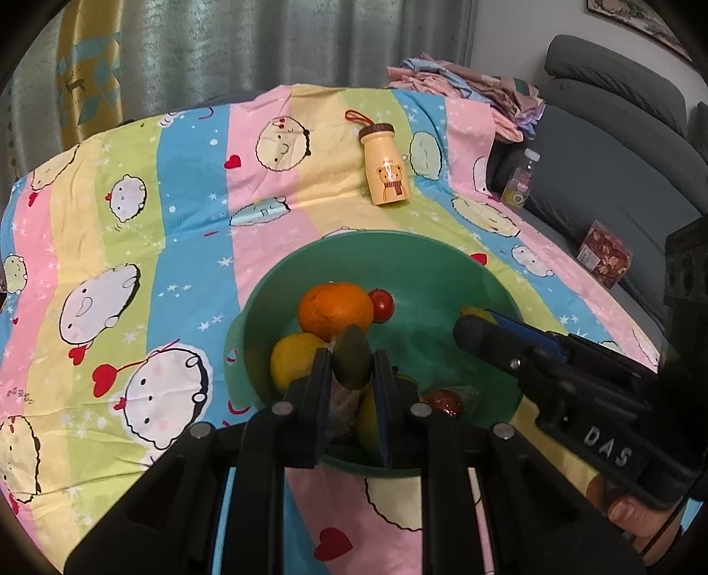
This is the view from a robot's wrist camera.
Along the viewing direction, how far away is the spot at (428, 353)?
around 246 mm
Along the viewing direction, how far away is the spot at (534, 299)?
around 316 mm
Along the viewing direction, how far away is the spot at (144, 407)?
around 176 mm
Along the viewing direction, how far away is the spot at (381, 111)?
around 443 mm
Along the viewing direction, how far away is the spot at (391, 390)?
around 89 mm
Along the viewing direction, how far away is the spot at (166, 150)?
around 312 mm
